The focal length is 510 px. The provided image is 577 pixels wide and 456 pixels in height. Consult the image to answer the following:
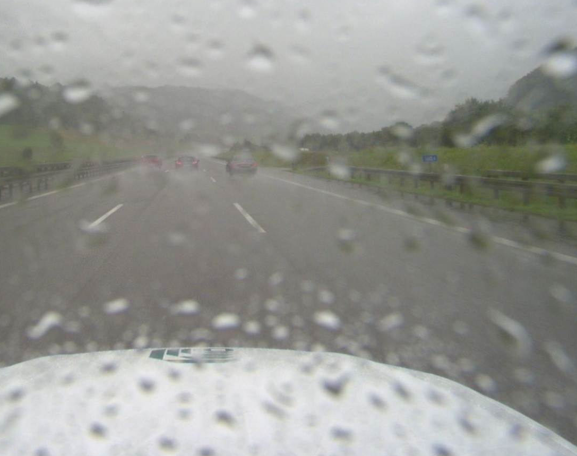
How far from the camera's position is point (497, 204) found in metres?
15.4

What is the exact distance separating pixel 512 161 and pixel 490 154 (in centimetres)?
195

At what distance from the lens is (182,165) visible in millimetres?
36990

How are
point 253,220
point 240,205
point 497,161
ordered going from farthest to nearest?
1. point 497,161
2. point 240,205
3. point 253,220

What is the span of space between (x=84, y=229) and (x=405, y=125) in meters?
13.8

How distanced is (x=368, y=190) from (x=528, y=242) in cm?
1160

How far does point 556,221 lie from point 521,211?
3.26ft

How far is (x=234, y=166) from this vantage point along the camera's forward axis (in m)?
33.1

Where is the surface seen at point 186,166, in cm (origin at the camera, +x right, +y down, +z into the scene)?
(-773, -457, 3690)

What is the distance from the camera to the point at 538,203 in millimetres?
14468

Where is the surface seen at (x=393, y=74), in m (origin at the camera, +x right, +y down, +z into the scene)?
(3.68, -5.80, 19.89)

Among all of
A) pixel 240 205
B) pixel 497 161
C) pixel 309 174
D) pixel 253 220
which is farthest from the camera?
pixel 309 174

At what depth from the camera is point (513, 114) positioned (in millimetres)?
75883

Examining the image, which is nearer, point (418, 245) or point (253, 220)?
point (253, 220)

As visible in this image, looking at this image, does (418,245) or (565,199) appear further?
(418,245)

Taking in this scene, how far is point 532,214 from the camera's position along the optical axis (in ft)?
45.0

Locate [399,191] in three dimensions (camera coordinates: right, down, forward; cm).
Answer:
(386, -150, 2057)

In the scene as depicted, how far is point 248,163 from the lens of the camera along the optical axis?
109 feet

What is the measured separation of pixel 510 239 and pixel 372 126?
11474 mm

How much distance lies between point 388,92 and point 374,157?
1512cm

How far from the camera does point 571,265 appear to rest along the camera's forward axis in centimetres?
791

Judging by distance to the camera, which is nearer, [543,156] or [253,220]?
[253,220]

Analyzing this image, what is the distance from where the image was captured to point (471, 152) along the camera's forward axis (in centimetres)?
2482
